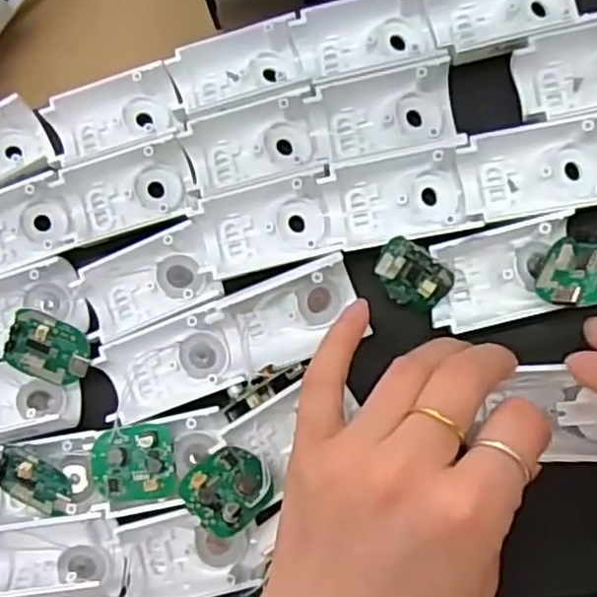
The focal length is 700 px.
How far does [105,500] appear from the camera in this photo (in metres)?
0.268

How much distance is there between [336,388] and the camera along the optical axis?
0.237 m

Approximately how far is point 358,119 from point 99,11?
16.1cm

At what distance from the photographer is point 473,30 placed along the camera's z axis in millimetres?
299

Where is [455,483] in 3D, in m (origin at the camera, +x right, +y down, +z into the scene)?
(0.043, 0.052, 0.202)

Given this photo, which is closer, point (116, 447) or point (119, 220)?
point (116, 447)

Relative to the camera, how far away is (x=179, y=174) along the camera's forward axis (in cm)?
30.1

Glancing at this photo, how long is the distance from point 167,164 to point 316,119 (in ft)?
0.218

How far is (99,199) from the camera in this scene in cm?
30.4

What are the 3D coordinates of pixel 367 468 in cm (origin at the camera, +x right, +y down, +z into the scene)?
(2.0, 5.1, 21.3)

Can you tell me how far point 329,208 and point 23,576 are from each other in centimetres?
20.2

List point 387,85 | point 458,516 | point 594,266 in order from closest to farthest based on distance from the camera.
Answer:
point 458,516
point 594,266
point 387,85

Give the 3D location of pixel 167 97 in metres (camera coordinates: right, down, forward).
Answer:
(-0.059, -0.090, 0.308)

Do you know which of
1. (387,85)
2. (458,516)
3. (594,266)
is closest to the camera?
(458,516)

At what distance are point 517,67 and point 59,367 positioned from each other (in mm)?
221

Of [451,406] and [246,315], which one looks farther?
[246,315]

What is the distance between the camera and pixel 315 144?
297mm

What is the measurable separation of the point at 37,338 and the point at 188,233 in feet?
0.251

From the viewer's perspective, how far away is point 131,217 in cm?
30.2

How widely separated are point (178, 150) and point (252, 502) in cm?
15.1

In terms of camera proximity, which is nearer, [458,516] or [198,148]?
[458,516]

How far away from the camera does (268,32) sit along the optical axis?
29.7 cm

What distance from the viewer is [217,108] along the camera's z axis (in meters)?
0.286
